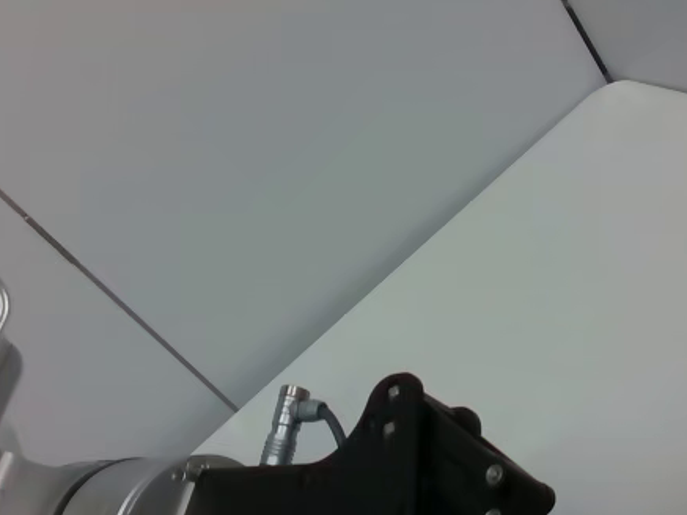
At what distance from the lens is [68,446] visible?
0.72 metres

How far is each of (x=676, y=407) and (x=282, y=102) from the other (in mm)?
354

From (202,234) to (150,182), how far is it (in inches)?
2.10

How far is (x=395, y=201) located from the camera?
2.436 feet

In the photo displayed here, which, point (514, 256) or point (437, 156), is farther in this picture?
point (437, 156)

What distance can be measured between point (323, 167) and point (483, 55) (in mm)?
149

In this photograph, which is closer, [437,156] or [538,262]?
[538,262]

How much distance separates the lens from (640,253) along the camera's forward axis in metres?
0.58

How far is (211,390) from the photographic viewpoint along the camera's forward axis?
74.4 centimetres

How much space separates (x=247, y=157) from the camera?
2.268 feet

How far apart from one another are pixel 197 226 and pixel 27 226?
0.11m

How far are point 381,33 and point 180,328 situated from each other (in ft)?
0.86

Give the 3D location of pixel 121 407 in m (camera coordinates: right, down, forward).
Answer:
(-0.166, 0.113, 0.723)

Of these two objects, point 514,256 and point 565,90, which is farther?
point 565,90

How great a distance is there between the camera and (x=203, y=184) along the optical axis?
68.7 centimetres

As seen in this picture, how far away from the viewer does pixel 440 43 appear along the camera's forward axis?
0.71m

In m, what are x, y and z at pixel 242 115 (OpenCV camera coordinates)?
(-0.071, -0.100, 0.680)

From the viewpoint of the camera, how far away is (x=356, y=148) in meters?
0.72

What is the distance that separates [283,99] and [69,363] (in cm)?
24.4

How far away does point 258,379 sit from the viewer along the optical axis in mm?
752

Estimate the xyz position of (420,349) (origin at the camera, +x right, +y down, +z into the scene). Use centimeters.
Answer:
(5.3, 6.3, 64.9)
